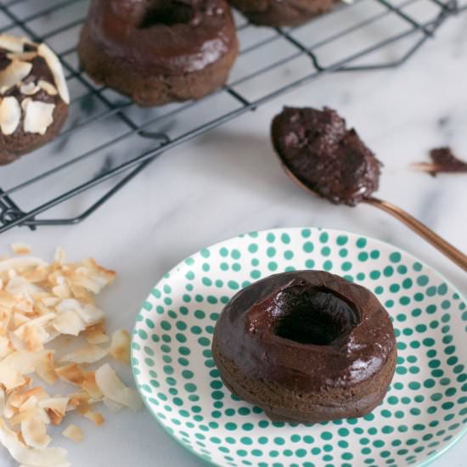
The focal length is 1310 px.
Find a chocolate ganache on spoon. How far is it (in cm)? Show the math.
Pixel: (325, 154)
Opposite edges: (277, 115), (372, 193)
Apparent span = √((372 - 277)² + (193 - 115)²) = 123 px
True span ≈ 5.8 cm
Depth = focal length · true span / apparent span = 1310 · 5.8 / 123 = 61.8 cm
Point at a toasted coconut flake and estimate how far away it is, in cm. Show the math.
Pixel: (55, 70)
Opposite edges: (42, 43), (69, 103)
Apparent span = √((69 - 42)² + (103 - 43)²) = 66 px
True span ≈ 3.0 cm
Depth = focal length · true span / apparent span = 1310 · 3.0 / 66 = 59.5 cm
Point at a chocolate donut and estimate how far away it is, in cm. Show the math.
Pixel: (306, 347)
Opposite edges: (214, 334), (394, 359)
Apparent span = √((394 - 214)² + (359 - 334)²) = 182 px
True span ≈ 7.2 cm
Depth = focal length · true span / apparent span = 1310 · 7.2 / 182 = 51.8 cm
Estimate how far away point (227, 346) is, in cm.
52.0
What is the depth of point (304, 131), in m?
0.63
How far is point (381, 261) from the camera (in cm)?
57.8
